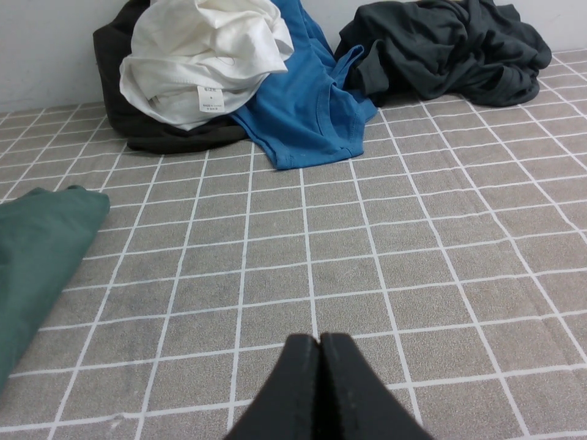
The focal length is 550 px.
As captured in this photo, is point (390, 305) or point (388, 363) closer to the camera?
point (388, 363)

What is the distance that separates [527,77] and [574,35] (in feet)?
0.618

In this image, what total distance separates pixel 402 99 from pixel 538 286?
350 mm

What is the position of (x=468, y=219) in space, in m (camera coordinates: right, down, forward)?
(0.135, -0.001, 0.428)

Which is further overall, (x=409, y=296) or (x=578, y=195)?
(x=578, y=195)

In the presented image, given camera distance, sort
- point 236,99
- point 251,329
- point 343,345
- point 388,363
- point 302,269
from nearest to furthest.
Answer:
point 343,345, point 388,363, point 251,329, point 302,269, point 236,99

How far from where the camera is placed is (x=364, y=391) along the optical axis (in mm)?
89

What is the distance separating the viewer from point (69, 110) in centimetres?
76.9

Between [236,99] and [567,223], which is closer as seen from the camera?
[567,223]

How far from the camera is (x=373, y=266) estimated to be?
39.3 centimetres

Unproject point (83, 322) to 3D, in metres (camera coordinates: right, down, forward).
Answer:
(-0.142, 0.069, 0.377)

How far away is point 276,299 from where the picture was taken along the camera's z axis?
37.4cm

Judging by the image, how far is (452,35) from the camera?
607mm

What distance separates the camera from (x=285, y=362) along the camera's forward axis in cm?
9.9

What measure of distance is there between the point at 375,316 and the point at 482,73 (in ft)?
1.264

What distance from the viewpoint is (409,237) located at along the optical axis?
41.7 cm

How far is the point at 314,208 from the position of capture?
18.55 inches

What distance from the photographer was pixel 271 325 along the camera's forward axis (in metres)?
0.353

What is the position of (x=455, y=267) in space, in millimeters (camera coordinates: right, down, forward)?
(112, 33, 381)

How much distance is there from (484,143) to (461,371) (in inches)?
11.33

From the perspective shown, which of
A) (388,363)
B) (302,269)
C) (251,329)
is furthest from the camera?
(302,269)

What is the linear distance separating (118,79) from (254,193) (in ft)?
0.876

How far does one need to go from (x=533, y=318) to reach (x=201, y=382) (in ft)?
0.662
